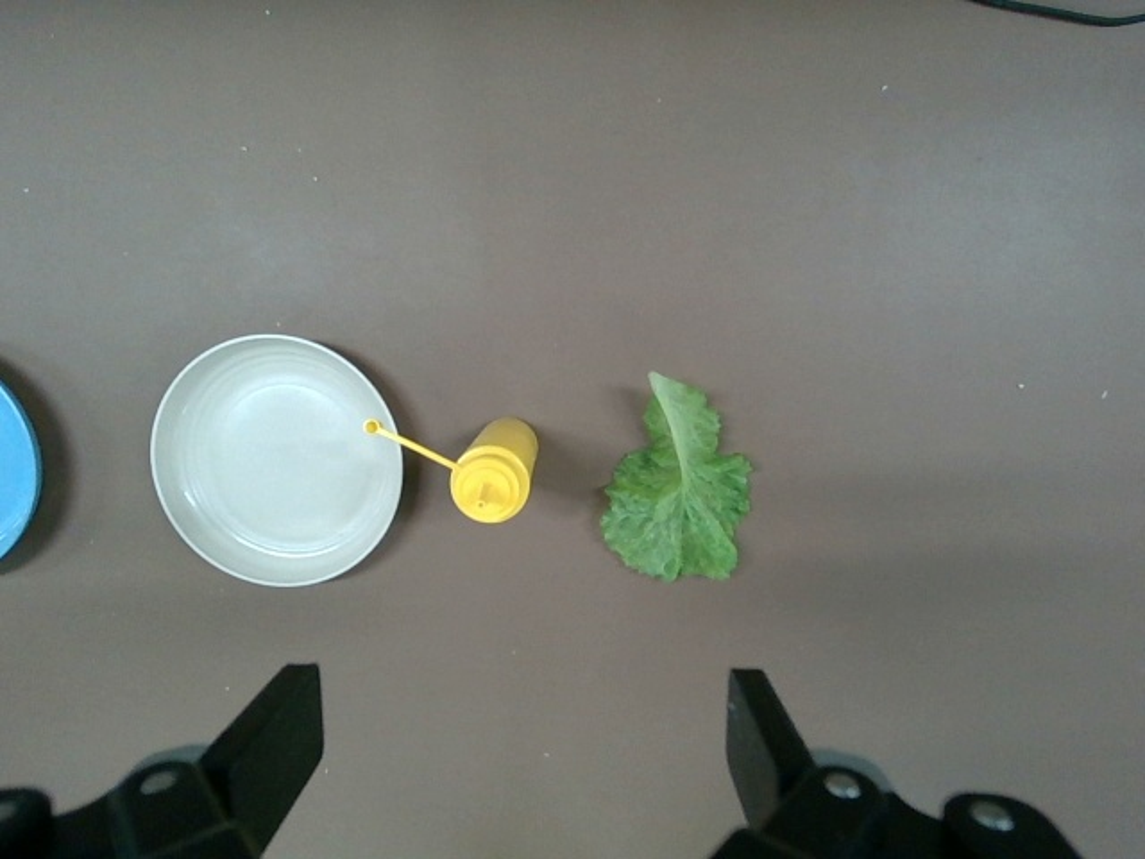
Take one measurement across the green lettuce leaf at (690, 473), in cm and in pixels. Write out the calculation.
Physical span ≈ 13.7 cm
Endpoints: (653, 574), (714, 412)
Span in the image = √((714 − 653)² + (574 − 412)²) = 173 px
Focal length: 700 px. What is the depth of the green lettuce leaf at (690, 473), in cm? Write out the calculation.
Depth = focal length × physical span ÷ span in the image = 700 × 13.7 ÷ 173 = 55.4 cm
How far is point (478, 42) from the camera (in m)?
0.511
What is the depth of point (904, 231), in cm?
52.1
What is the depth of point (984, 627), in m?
0.560
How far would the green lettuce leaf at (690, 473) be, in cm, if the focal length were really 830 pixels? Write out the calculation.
Depth = focal length × physical span ÷ span in the image = 830 × 13.7 ÷ 173 = 65.7 cm
